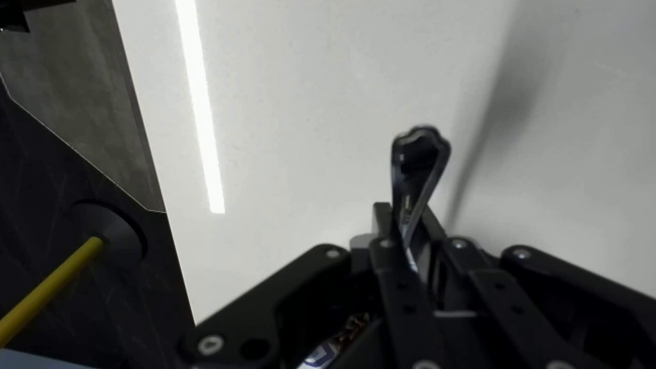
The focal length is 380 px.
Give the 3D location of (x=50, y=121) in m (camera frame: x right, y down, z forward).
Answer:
(-0.972, -0.223, 1.337)

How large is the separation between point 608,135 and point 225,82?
0.20 m

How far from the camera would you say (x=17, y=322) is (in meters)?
1.32

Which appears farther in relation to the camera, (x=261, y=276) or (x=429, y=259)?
(x=261, y=276)

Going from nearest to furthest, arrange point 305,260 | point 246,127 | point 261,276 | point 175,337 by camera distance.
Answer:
point 305,260 → point 246,127 → point 261,276 → point 175,337

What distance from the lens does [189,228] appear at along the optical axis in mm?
276

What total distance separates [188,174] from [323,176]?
3.56 inches

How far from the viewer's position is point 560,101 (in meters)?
0.18

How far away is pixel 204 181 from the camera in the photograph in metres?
0.25

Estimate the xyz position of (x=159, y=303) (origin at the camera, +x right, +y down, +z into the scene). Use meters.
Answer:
(-0.812, 0.576, 1.830)

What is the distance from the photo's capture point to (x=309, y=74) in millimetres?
196

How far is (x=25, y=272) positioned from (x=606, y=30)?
7.970 feet

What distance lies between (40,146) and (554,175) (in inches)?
66.91

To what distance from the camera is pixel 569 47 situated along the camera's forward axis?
167 mm

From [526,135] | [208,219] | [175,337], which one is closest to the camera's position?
[526,135]

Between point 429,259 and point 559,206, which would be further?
point 559,206

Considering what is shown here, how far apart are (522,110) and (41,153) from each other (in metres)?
1.71

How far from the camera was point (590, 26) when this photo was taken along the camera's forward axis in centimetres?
16.1

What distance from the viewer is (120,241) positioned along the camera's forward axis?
5.230 ft

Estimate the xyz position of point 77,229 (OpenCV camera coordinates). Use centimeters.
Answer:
(-108.0, 19.4, 163.7)

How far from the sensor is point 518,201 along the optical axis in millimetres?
214

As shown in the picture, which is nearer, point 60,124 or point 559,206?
point 559,206

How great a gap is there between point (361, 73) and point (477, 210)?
105 millimetres
